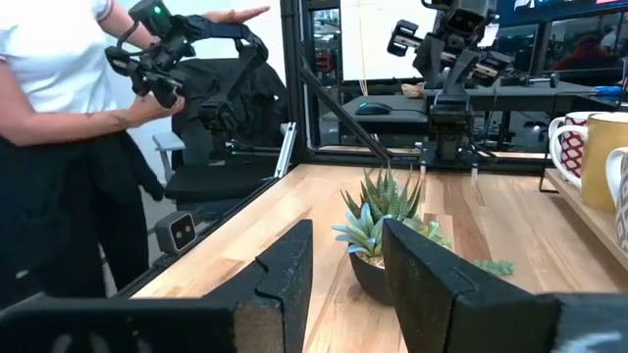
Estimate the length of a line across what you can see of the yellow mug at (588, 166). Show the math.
True span ≈ 11.8 cm
Edge pixels: (588, 118), (588, 206)
Span in pixels = 206 - 118 = 88 px
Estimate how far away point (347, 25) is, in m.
3.10
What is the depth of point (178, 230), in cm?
43.6
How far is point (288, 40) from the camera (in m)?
0.73
